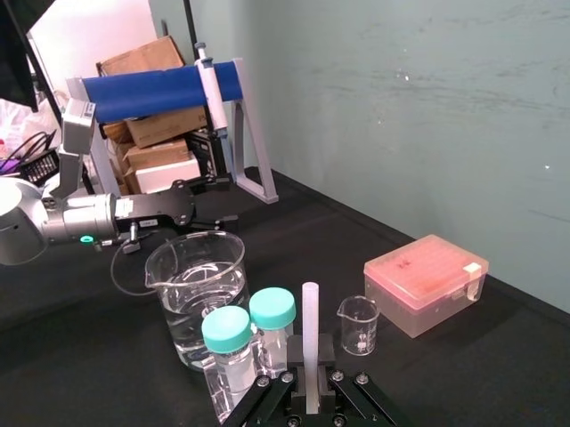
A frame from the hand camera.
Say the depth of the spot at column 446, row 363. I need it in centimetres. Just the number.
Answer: 34.2
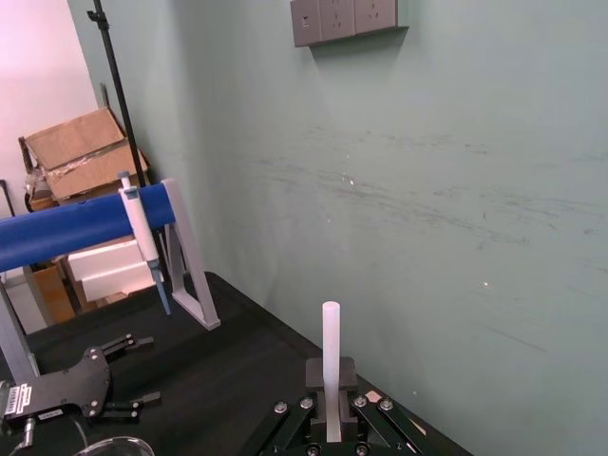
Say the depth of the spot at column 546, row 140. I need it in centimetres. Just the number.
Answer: 52.0
